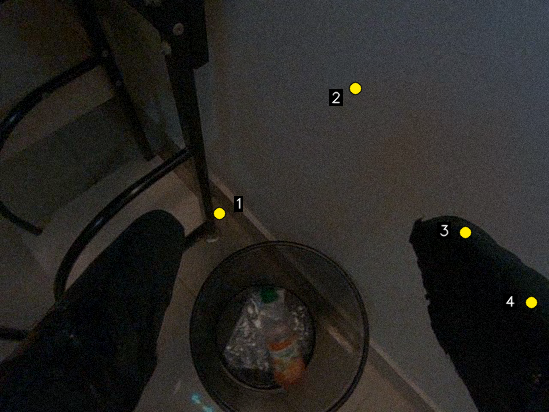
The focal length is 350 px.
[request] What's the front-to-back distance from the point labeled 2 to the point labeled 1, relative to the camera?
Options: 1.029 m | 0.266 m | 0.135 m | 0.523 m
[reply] 0.523 m
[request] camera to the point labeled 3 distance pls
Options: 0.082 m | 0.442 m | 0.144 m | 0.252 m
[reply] 0.082 m
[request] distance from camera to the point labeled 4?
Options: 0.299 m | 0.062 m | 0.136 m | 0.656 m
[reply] 0.062 m
